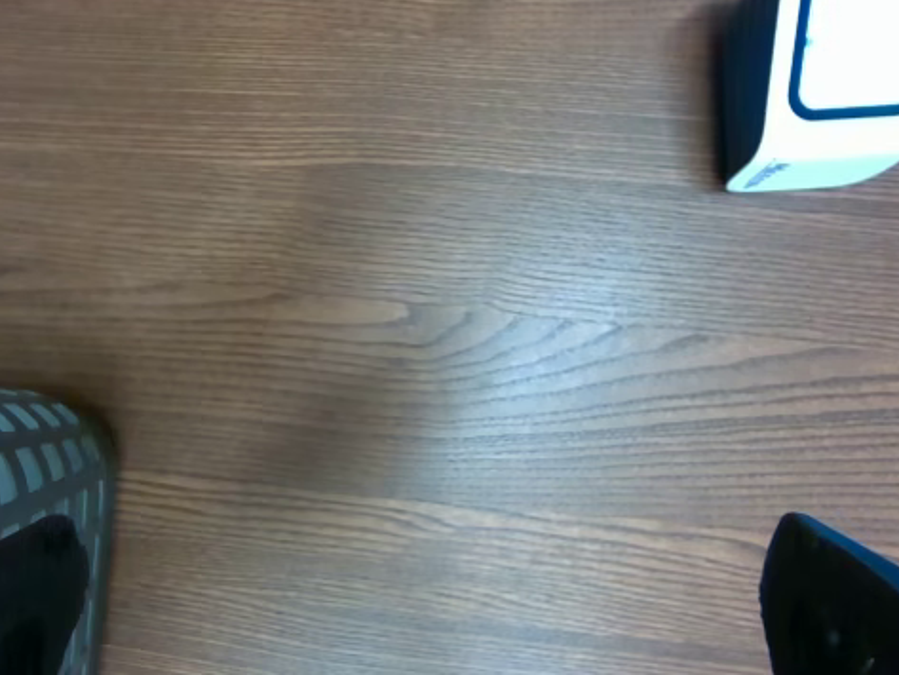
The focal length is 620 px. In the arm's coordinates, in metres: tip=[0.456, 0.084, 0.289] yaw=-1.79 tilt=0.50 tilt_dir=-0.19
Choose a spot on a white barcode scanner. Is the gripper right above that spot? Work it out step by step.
White barcode scanner: pixel (837, 54)
Where the gripper would land: (391, 409)
Gap right in the picture: about 0.223 m
Gap up in the picture: about 0.188 m
Picture right, in the arm's axes = (cos(yaw), sin(yaw)) = (cos(-1.79), sin(-1.79)) = (-0.217, -0.976)
Picture up, in the arm's axes = (-sin(yaw), cos(yaw)) = (0.976, -0.217)
Move = gap right * picture right + gap up * picture up = 0.223 * (-0.217, -0.976) + 0.188 * (0.976, -0.217) = (0.135, -0.258) m
New position = tip + move = (0.456, 0.084) + (0.135, -0.258) = (0.591, -0.174) m
Length of the move = sqrt(0.135^2 + (-0.258)^2) = 0.291 m
Lined up (within 0.02 m)? 0.291 >= 0.02, so no
